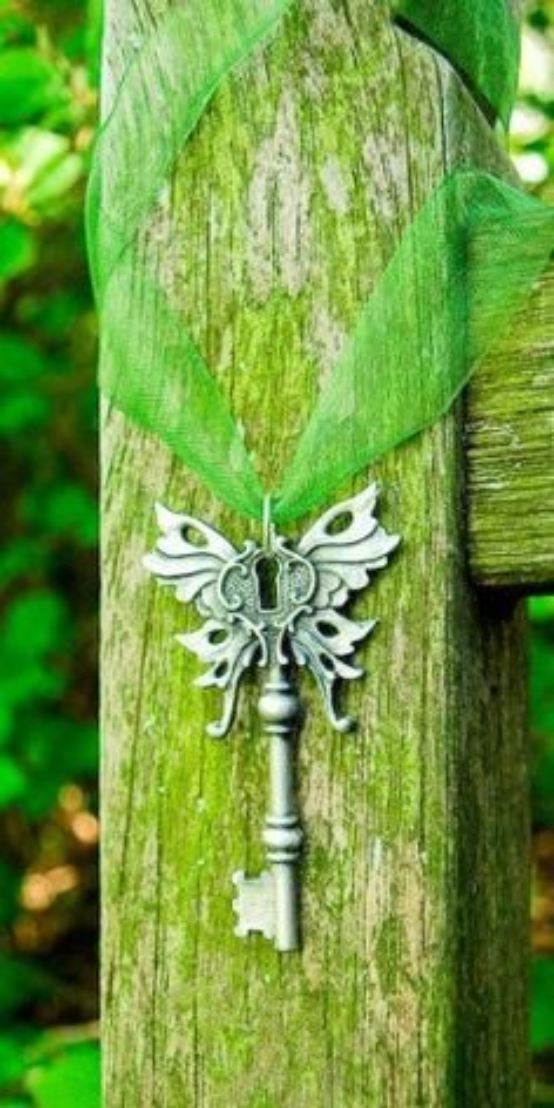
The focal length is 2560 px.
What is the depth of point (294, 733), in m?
0.398
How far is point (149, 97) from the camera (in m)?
0.415
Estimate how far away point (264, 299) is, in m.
0.404
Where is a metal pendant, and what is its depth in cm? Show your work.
Position in the image: (275, 639)
Endpoints: (271, 527), (275, 944)
Apparent size = sqrt((275 - 271)^2 + (944 - 527)^2) = 417 px
Physical size ≈ 6.5 cm
Depth = focal length * physical size / apparent size = 2560 * 6.5 / 417 = 39.9 cm
